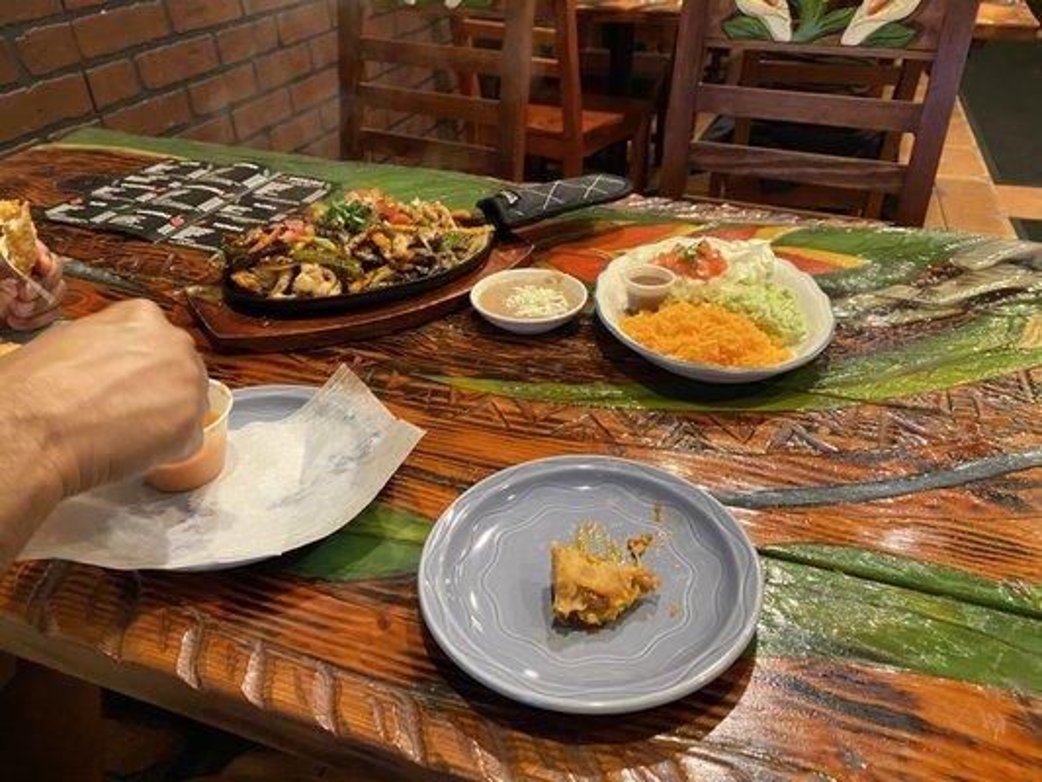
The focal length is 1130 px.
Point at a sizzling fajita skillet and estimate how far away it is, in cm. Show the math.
Pixel: (384, 249)
Opposite edges: (223, 288), (630, 186)
Apparent span = √((630 - 223)² + (288 - 186)²) = 420 px
Real span ≈ 38.2 cm
Distance from the camera = focal length × real span / apparent span = 1130 × 38.2 / 420 = 102.8 cm
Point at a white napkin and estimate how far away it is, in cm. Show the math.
Pixel: (245, 495)
Opposite edges: (22, 558), (417, 429)
Apparent span = √((417 - 22)² + (558 - 429)²) = 416 px
Real span ≈ 28.6 cm
Distance from the camera = focal length × real span / apparent span = 1130 × 28.6 / 416 = 77.7 cm
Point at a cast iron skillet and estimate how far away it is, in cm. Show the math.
Pixel: (493, 210)
Opposite edges: (243, 311), (626, 182)
Apparent span = √((626 - 243)² + (311 - 182)²) = 404 px
Real span ≈ 39.8 cm
Distance from the camera = focal length × real span / apparent span = 1130 × 39.8 / 404 = 111.3 cm
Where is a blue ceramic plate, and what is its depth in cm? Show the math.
Pixel: (519, 585)
Opposite edges: (421, 573), (761, 597)
Apparent span = √((761 - 421)² + (597 - 573)²) = 341 px
Real span ≈ 21.7 cm
Distance from the camera = focal length × real span / apparent span = 1130 × 21.7 / 341 = 71.9 cm
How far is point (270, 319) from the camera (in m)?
0.98
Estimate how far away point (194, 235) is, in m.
1.15
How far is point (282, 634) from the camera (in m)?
0.71
